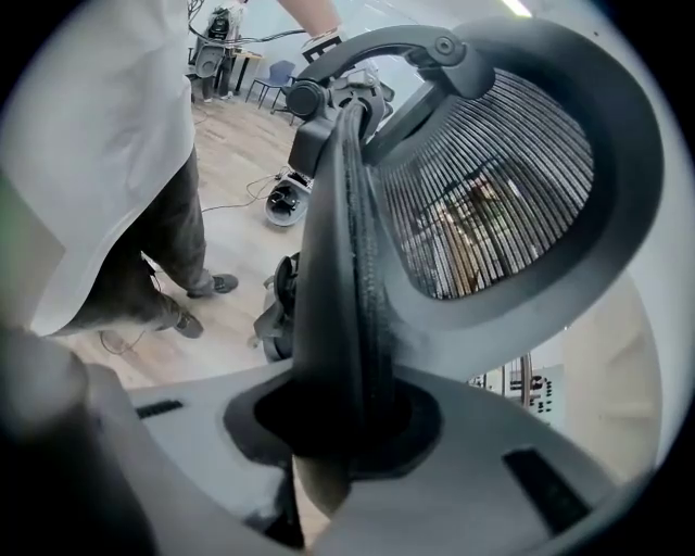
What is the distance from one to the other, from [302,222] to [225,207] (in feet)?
2.077

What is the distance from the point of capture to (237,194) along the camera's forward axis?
111.8cm

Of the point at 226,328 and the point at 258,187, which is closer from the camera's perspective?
the point at 226,328

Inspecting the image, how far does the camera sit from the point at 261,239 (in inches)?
43.80

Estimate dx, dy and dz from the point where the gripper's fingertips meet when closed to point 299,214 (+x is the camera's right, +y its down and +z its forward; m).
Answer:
(-0.335, -0.574, 1.199)

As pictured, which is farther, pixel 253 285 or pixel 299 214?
pixel 299 214

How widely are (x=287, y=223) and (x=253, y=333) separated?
848 mm

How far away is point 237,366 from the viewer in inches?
29.98

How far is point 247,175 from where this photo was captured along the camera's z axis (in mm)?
1228

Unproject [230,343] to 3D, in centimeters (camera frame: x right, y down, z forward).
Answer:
(-61.6, 38.2, 78.7)

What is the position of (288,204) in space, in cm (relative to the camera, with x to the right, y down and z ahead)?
(-42.8, -59.7, 126.4)

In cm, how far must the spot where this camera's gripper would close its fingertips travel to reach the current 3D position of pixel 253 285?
102.8

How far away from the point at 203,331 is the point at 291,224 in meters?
0.965

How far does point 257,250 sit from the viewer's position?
1.072 m

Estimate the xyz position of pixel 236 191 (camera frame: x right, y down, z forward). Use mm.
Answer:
(-849, -696, 1122)

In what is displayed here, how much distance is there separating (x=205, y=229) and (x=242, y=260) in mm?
347

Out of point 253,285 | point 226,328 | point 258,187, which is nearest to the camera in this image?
point 226,328

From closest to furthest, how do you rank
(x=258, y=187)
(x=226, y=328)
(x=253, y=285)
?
(x=226, y=328) < (x=253, y=285) < (x=258, y=187)

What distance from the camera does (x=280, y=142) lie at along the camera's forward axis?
162.8 cm

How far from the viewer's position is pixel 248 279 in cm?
96.9

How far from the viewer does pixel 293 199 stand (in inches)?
51.31

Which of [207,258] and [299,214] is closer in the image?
[207,258]

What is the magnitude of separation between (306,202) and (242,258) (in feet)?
2.459

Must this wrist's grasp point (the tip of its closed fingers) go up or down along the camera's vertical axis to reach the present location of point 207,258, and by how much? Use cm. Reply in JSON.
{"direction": "up", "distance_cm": 16.3}

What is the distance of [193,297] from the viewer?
727 mm

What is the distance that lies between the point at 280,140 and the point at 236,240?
1593mm
